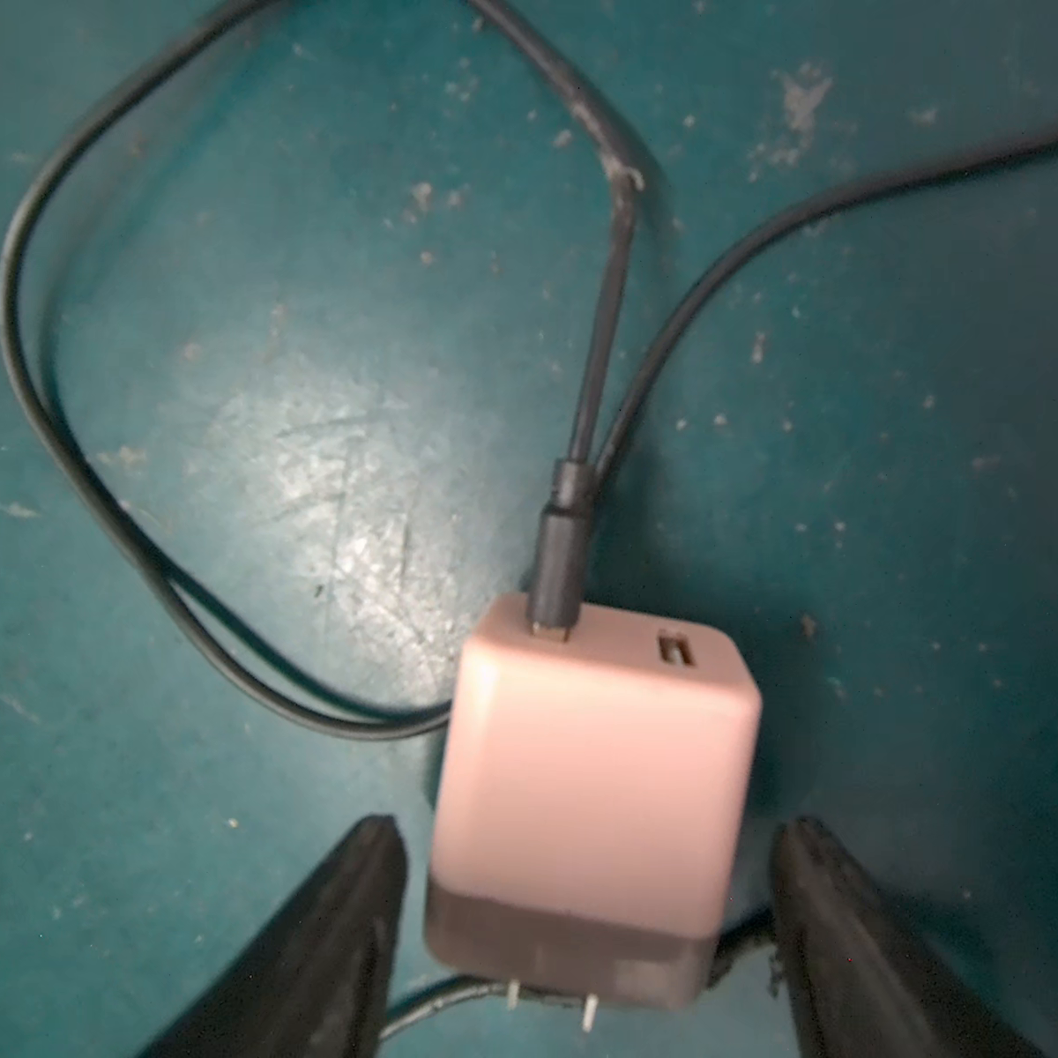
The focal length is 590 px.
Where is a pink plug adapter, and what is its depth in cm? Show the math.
Position in the image: (599, 747)
Edge pixels: (441, 777), (738, 828)
Span in the image = √((738 - 441)² + (828 - 777)²) = 301 px
Real span ≈ 4.0 cm
Depth = focal length · real span / span in the image = 590 · 4.0 / 301 = 7.8 cm
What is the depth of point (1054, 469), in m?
0.09
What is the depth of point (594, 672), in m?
0.08
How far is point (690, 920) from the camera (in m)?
0.08
